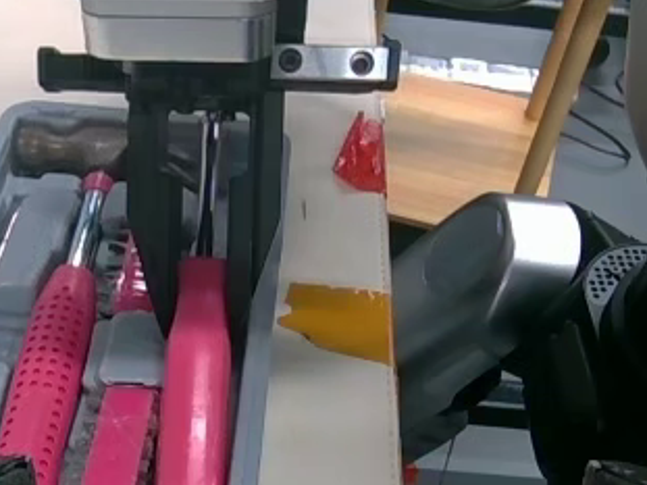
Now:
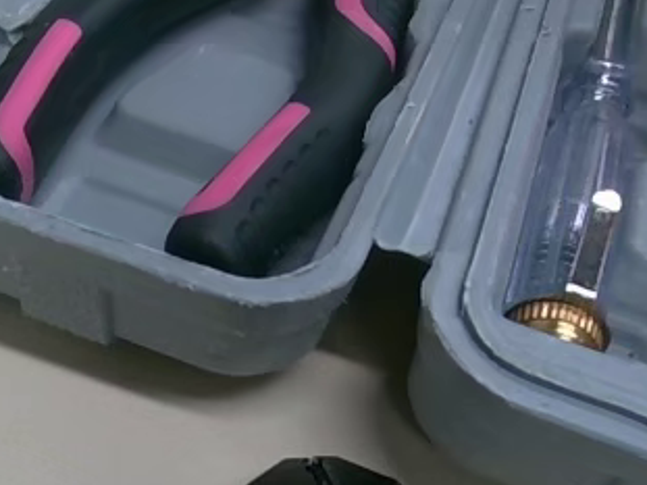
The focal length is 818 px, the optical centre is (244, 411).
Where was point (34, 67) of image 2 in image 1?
out of view
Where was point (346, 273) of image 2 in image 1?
out of view
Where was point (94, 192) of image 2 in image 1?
out of view
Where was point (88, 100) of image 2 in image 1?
out of view
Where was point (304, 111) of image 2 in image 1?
out of view
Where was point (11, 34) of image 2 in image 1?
out of view
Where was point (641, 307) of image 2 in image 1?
out of view
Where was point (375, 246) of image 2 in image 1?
out of view
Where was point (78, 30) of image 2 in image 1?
out of view
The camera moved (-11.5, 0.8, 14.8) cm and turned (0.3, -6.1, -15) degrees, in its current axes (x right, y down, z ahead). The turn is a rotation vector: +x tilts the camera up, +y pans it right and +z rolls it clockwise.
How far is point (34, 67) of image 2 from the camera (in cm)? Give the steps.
Match in image 1: out of view, so can't triangulate
Estimated depth ~ 11.7 cm
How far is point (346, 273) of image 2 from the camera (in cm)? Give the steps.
Match in image 1: out of view, so can't triangulate
Estimated depth ~ 9.7 cm
